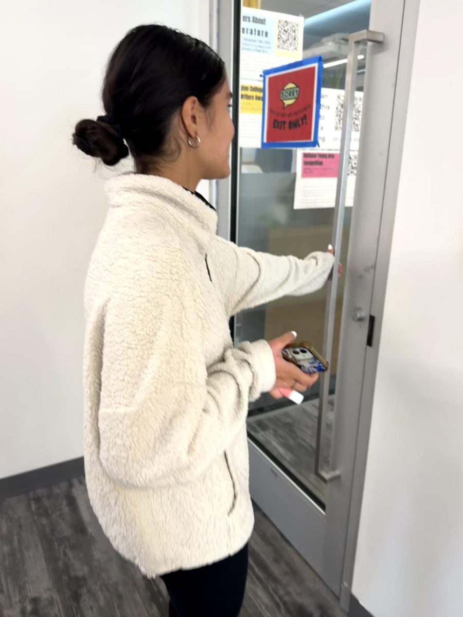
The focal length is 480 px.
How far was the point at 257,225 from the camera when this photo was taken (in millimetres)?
1963

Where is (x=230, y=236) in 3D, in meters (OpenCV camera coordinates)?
(0.00, -0.31, 2.07)

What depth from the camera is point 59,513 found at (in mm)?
2072

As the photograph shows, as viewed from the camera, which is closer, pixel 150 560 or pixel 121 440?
pixel 121 440

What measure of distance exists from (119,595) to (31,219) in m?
1.45

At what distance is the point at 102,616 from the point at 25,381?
0.98 metres

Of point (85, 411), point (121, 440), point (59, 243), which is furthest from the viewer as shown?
point (59, 243)

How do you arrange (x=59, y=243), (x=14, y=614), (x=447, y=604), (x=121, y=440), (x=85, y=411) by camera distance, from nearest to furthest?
(x=121, y=440) → (x=85, y=411) → (x=447, y=604) → (x=14, y=614) → (x=59, y=243)

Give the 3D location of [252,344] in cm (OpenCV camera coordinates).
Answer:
(4, 7, 92)

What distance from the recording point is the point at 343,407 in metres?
1.46

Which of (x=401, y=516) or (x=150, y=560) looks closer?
(x=150, y=560)

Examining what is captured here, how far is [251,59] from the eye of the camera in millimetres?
1768

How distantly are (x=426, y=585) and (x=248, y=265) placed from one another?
0.96 meters

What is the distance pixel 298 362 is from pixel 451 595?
0.77 meters

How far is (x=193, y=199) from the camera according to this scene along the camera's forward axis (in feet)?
2.80

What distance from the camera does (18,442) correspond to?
2.13m

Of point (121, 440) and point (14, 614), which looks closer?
point (121, 440)

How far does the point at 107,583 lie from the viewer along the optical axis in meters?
1.72

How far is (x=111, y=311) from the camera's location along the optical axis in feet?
2.42

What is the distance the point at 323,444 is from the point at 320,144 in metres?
0.92

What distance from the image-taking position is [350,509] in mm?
1500

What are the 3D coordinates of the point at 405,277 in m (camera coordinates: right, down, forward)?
(0.43, -0.08, 1.18)

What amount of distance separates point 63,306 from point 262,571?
134 centimetres
